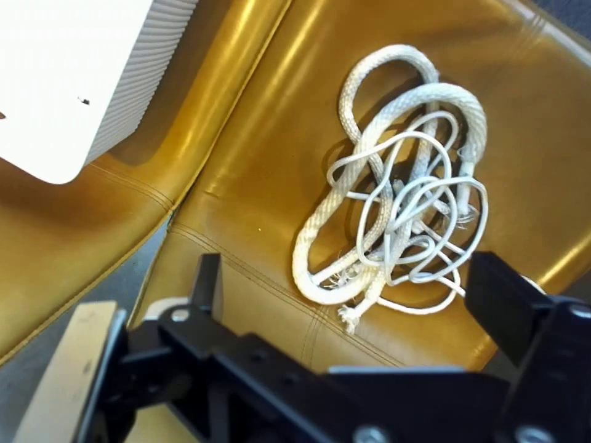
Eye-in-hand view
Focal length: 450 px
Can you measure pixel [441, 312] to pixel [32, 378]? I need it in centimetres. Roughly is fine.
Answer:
around 49 cm
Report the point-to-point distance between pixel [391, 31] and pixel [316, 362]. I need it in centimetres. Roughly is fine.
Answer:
around 37 cm
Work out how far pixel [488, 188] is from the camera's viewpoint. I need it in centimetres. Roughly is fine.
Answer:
around 51 cm
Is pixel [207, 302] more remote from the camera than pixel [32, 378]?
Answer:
no
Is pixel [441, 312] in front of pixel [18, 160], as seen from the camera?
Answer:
no
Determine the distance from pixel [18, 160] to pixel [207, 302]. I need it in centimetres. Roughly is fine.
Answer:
around 31 cm
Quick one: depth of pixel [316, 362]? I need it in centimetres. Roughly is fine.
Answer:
around 53 cm
